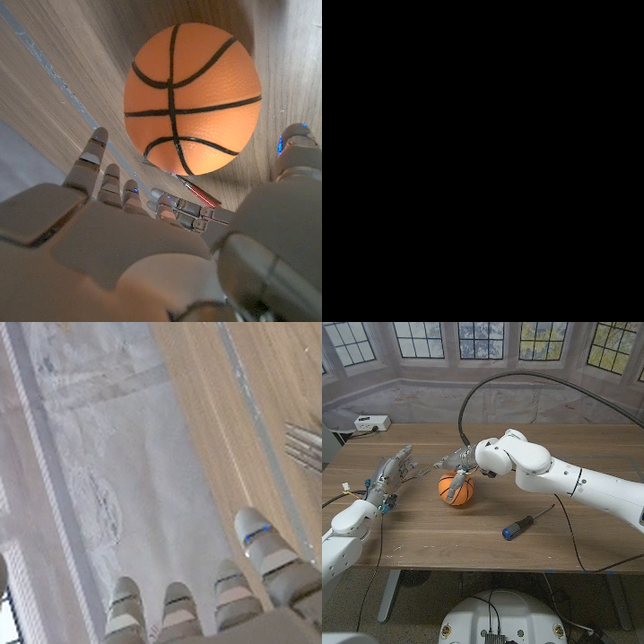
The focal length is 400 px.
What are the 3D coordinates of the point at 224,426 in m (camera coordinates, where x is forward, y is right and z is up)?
(0.396, 0.056, 0.045)

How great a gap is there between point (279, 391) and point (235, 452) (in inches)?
5.07

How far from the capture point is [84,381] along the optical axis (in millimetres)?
588

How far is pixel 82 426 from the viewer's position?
573mm

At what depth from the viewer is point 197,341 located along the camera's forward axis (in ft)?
1.30

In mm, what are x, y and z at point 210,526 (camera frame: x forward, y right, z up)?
(555, 63, -57)

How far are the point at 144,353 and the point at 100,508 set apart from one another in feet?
0.69

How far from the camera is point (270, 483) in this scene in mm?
319

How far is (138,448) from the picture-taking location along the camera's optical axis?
1.869 ft

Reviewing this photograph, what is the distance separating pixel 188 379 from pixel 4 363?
284 mm

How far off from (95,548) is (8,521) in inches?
5.00

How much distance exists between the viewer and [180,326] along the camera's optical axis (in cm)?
43.5

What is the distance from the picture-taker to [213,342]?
0.35m

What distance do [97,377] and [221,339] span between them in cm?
29.6

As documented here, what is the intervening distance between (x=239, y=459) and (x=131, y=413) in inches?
9.43

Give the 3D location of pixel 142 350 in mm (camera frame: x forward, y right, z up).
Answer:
(600, -30, 168)

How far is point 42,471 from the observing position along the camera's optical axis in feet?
1.82

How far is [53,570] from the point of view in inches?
20.75
